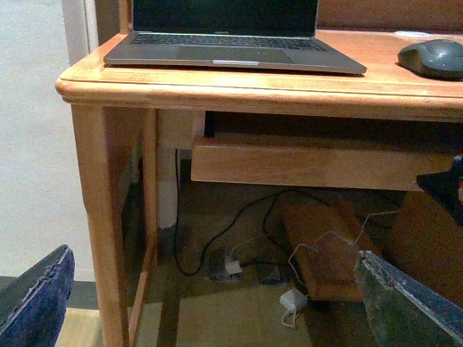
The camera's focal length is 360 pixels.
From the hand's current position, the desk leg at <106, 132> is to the left.
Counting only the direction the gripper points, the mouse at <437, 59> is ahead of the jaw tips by 336 mm.
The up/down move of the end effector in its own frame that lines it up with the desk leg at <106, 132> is 71 mm down.
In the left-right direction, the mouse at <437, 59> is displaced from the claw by 278 mm right.
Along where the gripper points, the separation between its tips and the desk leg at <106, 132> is 285 mm.
